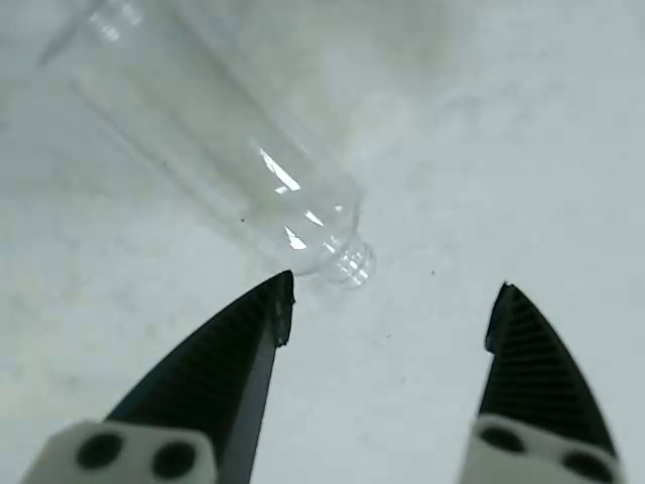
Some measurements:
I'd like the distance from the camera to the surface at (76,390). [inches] Close to 7.5in.
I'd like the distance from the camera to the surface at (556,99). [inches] Close to 6.8in.
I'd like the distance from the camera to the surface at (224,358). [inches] Close to 4.0in.
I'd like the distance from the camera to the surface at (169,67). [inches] Close to 5.6in.
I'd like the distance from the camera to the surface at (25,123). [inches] Close to 5.6in.
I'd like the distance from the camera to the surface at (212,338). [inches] Close to 4.2in.
